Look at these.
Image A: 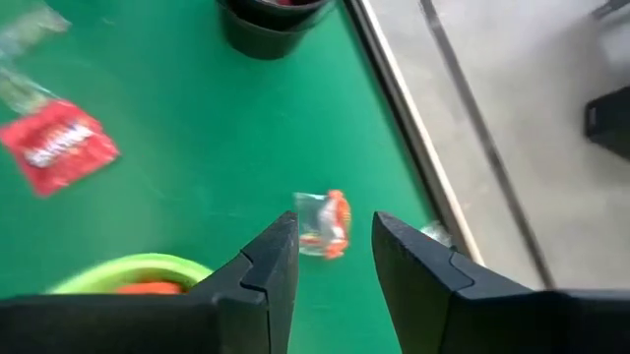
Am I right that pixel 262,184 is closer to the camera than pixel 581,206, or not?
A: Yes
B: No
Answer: A
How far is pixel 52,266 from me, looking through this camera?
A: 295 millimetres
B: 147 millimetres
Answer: A
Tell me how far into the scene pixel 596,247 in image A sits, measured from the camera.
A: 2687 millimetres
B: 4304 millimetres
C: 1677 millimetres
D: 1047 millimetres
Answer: C
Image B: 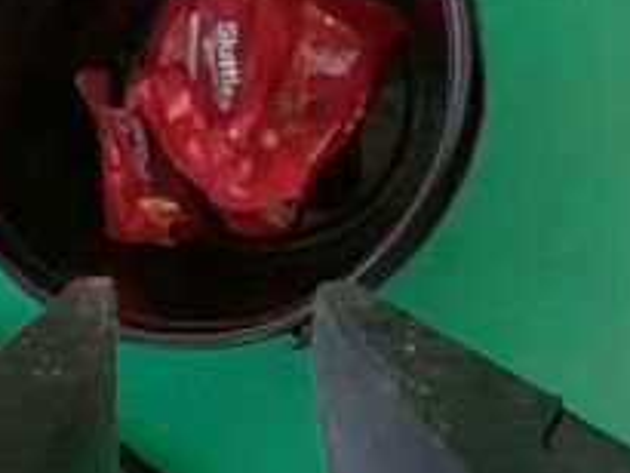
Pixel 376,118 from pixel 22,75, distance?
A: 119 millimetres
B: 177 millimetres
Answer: A
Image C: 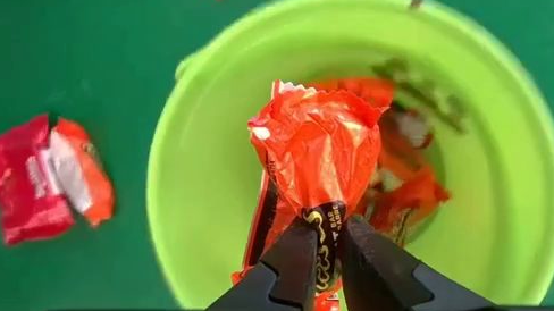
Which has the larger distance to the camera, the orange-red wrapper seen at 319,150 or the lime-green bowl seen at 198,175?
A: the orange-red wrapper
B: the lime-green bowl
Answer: B
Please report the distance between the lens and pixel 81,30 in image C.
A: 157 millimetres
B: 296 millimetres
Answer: B
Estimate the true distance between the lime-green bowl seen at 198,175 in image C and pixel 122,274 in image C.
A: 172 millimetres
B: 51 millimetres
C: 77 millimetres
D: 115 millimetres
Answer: A
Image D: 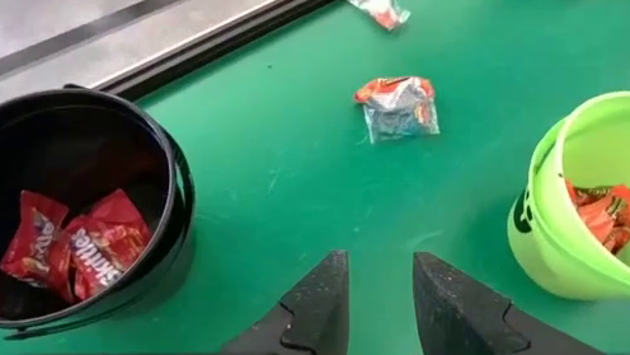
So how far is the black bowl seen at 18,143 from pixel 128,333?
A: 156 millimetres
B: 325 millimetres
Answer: A
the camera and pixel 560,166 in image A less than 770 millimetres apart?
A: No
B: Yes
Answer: A
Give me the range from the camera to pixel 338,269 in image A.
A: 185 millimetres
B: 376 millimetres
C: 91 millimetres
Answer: B
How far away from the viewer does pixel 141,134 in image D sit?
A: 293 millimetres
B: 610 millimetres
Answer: A
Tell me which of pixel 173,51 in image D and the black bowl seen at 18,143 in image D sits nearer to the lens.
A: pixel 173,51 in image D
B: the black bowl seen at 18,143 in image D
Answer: B
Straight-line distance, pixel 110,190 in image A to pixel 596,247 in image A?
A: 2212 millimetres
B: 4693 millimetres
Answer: A
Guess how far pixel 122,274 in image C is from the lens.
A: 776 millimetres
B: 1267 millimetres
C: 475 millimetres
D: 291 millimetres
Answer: D
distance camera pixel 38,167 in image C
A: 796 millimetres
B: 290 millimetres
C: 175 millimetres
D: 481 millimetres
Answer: B
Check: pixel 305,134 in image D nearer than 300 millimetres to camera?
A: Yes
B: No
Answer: B
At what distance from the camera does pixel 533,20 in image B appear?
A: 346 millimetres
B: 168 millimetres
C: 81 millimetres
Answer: A
